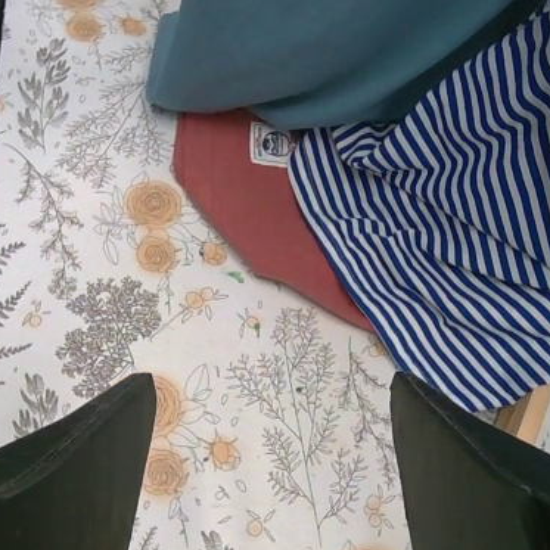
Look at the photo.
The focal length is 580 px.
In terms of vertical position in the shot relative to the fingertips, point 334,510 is further down.
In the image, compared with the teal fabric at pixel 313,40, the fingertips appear lower.
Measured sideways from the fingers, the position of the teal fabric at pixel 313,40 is 2.2 cm to the right.
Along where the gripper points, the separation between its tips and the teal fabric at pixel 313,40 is 26.8 cm.
